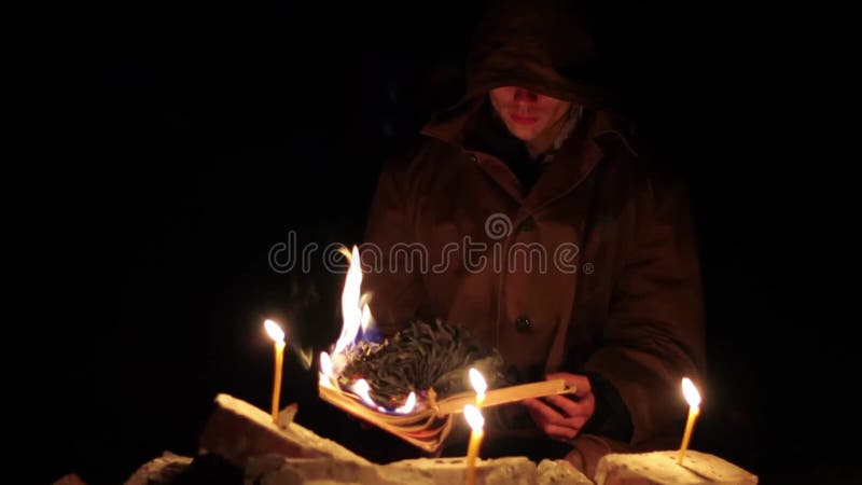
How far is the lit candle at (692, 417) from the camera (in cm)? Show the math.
Endpoints: (686, 377), (681, 464)
Actual size ≈ 26.3 cm
Size in the image = √((686 - 681)² + (464 - 377)²) = 87 px
Focal length ≈ 760 px
Depth = focal length × actual size / size in the image = 760 × 26.3 / 87 = 229.7 cm
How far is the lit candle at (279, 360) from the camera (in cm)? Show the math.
Endpoints: (268, 318), (277, 420)
Actual size ≈ 29.7 cm
Size in the image = √((277 - 268)² + (420 - 318)²) = 102 px
Depth = focal length × actual size / size in the image = 760 × 29.7 / 102 = 221.3 cm
